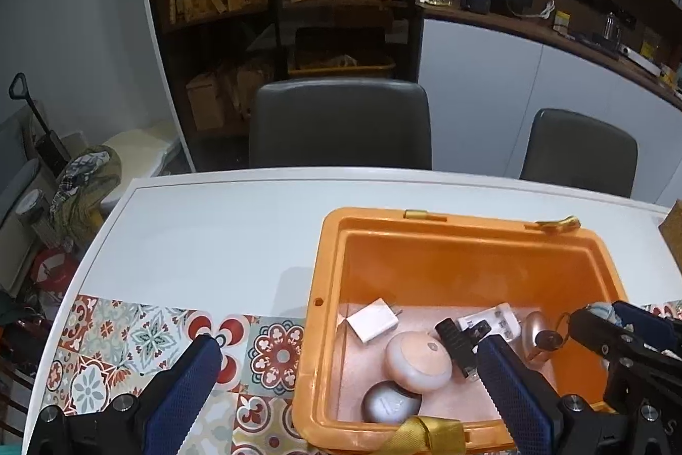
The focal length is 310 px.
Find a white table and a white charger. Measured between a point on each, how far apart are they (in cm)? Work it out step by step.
White table: pixel (221, 230), depth ≈ 46.1 cm
White charger: pixel (371, 320), depth ≈ 32.7 cm
Difference across the image ≈ 24.9 cm
Depth difference = 46.1 - 32.7 = 13.4 cm
Distance = √(difference across the image² + depth difference²) = √(24.9² + 13.4²) = 28.3 cm
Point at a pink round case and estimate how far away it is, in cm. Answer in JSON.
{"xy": [417, 361], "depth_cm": 27.2}
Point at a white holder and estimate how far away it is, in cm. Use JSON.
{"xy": [492, 317], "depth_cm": 34.0}
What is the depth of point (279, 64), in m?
0.885
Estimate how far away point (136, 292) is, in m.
0.385
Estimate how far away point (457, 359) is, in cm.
28.8
